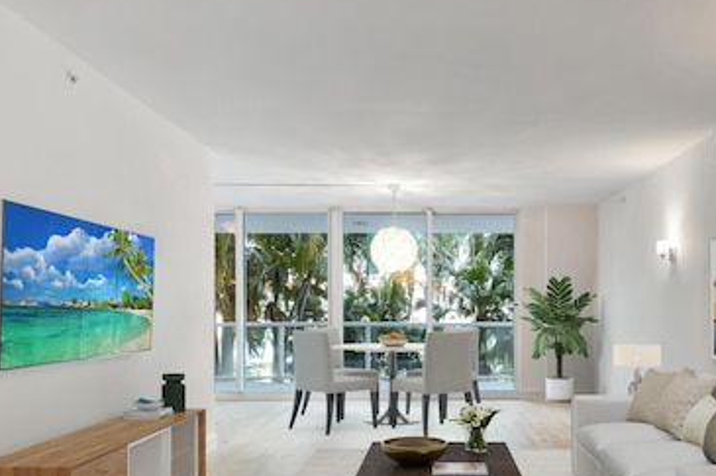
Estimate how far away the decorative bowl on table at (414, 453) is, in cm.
425.8
